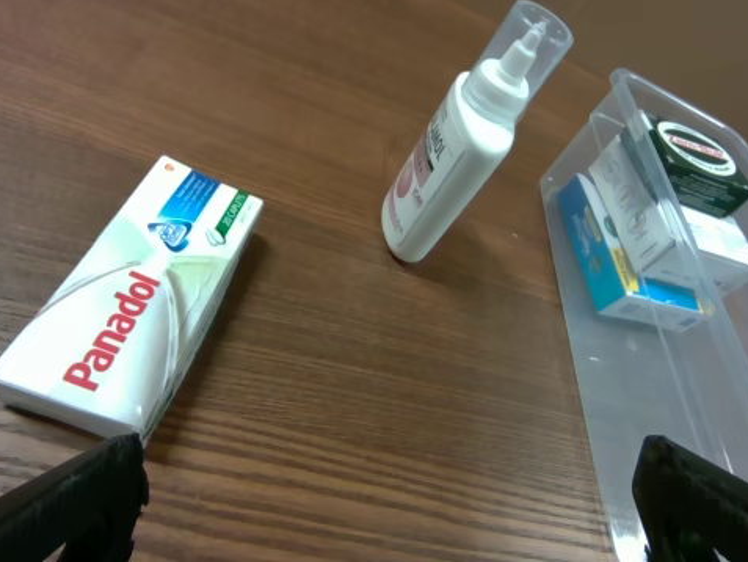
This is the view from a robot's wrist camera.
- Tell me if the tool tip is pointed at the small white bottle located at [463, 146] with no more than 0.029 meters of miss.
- No
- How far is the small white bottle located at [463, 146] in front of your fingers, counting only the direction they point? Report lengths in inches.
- 6.5 inches
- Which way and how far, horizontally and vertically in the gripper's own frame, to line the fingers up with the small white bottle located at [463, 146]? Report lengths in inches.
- 1.3 inches right, then 1.0 inches up
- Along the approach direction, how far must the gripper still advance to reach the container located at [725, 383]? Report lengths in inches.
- 4.0 inches
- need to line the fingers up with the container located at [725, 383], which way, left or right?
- Right
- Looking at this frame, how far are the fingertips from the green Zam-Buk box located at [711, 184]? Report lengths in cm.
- 30.9 centimeters
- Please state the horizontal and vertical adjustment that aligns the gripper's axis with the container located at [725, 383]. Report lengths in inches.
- 5.5 inches right, then 2.4 inches down
